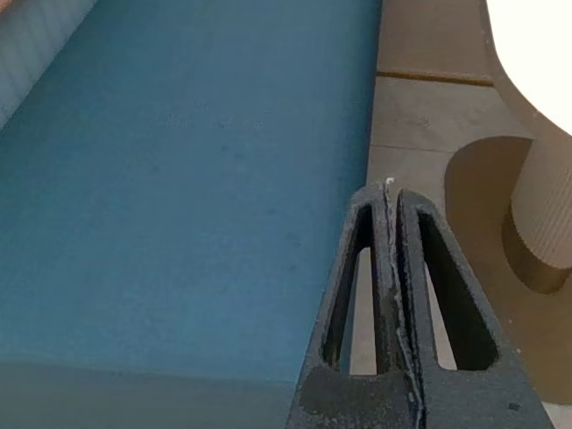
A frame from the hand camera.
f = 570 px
The z-distance from the camera to the bench at (167, 167) is 78.0 cm.
As the crow flies, the bench at (167, 167) to the spot at (562, 269) is 80.9 cm.
Out of the spot at (209, 75) and the spot at (562, 269), the one further from the camera is the spot at (562, 269).
Of the spot at (49, 230) and the spot at (201, 341), the camera is closer to the spot at (201, 341).
distance from the spot at (209, 75) to the spot at (49, 230) is roughly 35.5 cm
The camera sees the spot at (349, 38) at a depth of 99.1 cm.
The camera depth at the spot at (45, 291) is 65.3 cm.
